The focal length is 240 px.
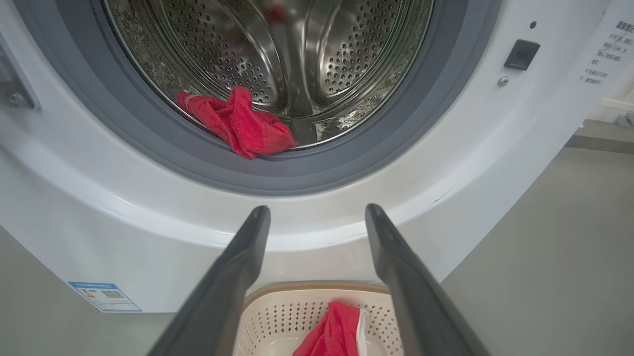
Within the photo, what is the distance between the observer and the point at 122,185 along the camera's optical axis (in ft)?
0.770

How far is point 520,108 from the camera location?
0.685 ft

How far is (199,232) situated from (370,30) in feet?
1.472

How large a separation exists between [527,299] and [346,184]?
55.6 centimetres

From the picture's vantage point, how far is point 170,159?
223mm

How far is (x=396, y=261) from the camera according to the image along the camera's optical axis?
2.93 inches

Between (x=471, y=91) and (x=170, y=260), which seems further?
(x=170, y=260)

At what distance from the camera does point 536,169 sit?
24.6 cm

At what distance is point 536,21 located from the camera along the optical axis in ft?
0.551

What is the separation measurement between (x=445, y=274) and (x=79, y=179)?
49.7cm

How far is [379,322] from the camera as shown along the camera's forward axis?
395 millimetres

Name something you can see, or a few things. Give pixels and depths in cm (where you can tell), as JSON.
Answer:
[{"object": "red clothes", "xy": [242, 122], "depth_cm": 26.6}, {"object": "grey rubber ring", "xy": [297, 170]}]

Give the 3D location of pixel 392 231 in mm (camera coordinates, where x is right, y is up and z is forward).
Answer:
(27, -21, 86)

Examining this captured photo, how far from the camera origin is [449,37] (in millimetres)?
180

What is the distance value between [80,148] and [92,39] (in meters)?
0.095

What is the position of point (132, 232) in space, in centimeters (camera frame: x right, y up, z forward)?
(-20.6, -6.6, 26.1)

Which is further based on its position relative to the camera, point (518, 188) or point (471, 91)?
point (518, 188)

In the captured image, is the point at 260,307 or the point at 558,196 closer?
the point at 260,307
